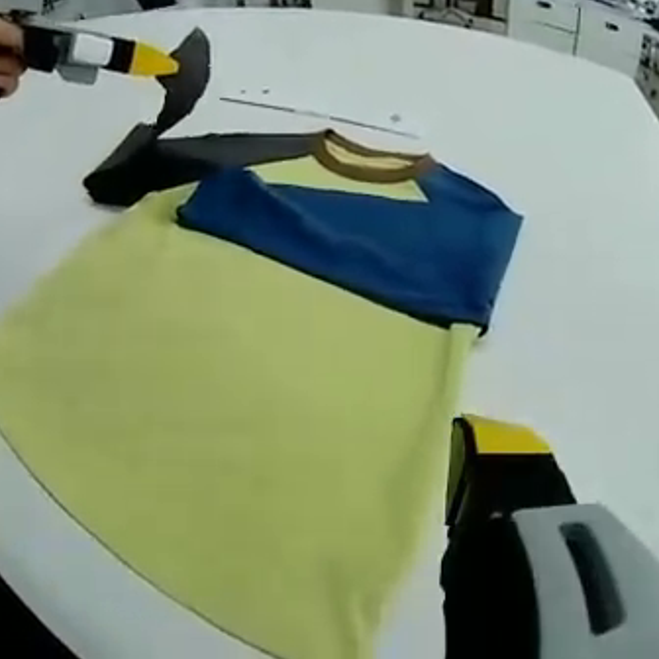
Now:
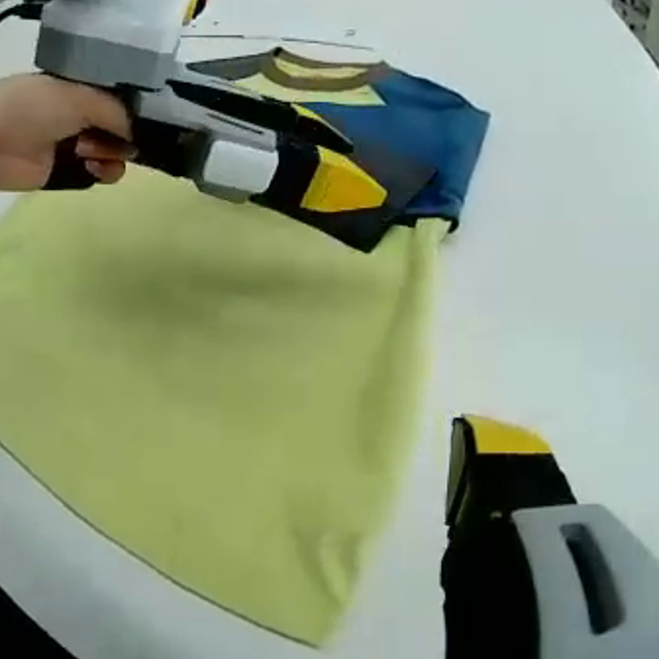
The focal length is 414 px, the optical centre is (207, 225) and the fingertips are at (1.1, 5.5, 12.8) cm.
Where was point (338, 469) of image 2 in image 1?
[366, 537]
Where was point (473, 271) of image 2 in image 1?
[499, 372]
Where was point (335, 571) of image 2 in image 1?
[356, 618]
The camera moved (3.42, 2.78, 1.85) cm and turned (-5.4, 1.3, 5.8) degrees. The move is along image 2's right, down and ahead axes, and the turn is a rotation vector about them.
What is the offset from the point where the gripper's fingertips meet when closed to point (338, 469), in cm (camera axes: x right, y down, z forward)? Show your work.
Same point in image 1: (366, 537)
Lens distortion: too large to triangulate
Estimated depth ~ 15.7 cm
Right of the camera ~ 5.9 cm
Down from the camera ~ 11.0 cm
Offset = (right, down, depth) - fingertips = (5.9, 11.0, 15.7) - (1.1, 5.5, 12.8) = (4.8, 5.5, 2.9) cm
Is that point where the fingertips would close? no
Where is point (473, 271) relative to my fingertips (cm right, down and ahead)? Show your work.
Same point in image 1: (499, 372)
Lens distortion: too large to triangulate
Estimated depth ~ 20.7 cm
Right of the camera ~ 15.7 cm
Down from the camera ~ 2.7 cm
Offset = (right, down, depth) - fingertips = (15.7, 2.7, 20.7) - (1.1, 5.5, 12.8) = (14.6, -2.8, 7.9) cm
Is that point where the fingertips would close? no
